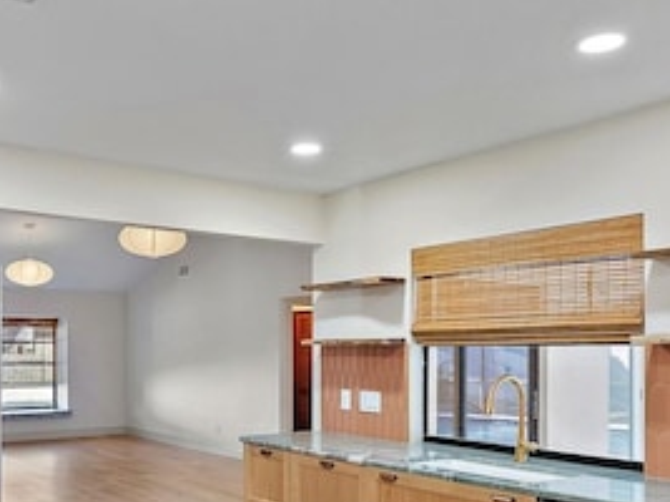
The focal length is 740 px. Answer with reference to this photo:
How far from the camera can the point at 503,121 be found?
3.61m

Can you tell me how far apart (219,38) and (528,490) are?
6.74 ft

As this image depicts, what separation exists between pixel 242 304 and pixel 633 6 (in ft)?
23.6

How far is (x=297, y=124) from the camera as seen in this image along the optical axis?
11.5 feet

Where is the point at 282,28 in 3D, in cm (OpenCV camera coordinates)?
(-19, -71, 253)

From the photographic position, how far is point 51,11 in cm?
233

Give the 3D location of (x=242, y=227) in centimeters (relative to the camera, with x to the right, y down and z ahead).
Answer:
(-60, -13, 464)

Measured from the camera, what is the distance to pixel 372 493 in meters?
3.60

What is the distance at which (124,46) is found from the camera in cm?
260

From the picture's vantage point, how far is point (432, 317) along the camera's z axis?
4252 millimetres

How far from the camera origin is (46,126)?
339cm

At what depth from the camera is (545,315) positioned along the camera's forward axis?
12.3 feet

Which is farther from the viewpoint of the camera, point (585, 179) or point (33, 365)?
point (33, 365)

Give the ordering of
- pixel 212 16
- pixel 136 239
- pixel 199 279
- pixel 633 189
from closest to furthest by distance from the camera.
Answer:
pixel 212 16, pixel 633 189, pixel 136 239, pixel 199 279

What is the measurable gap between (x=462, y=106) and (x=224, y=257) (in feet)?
21.3

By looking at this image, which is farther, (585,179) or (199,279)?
(199,279)

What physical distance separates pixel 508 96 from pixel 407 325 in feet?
5.20

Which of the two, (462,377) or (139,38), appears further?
(462,377)

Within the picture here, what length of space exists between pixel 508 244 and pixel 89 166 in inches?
88.8

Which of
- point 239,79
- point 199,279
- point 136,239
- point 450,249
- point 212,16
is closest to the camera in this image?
point 212,16

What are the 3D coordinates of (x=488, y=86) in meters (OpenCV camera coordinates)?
(0.59, -0.63, 3.14)

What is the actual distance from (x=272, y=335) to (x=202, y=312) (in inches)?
63.1

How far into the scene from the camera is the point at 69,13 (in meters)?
2.35
